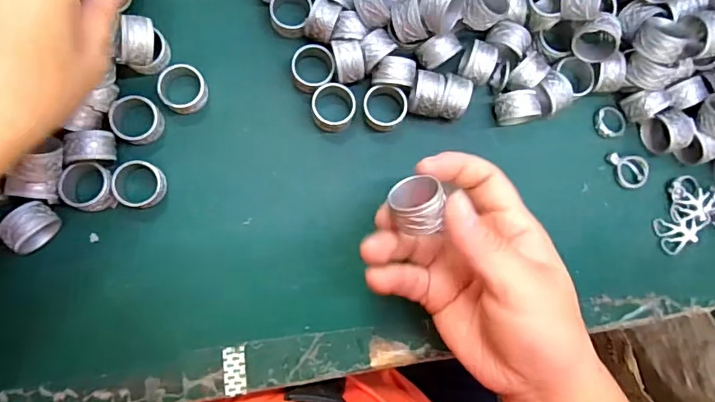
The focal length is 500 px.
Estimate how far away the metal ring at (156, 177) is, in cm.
29.7
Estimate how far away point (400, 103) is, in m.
0.307
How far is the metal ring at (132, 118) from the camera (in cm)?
30.1
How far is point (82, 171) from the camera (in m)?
0.282
